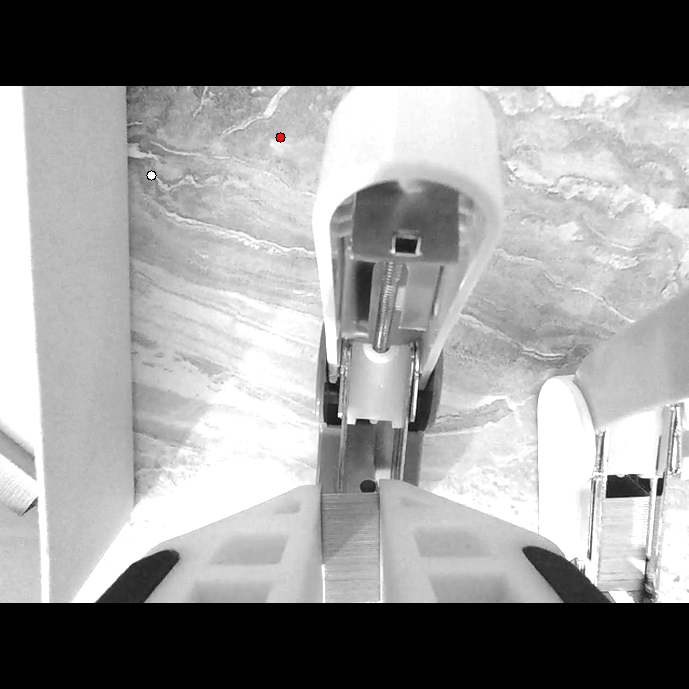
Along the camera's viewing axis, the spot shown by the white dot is 4.4 in out.
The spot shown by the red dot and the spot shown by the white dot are 1.4 in apart.
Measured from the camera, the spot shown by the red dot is 4.3 in away.
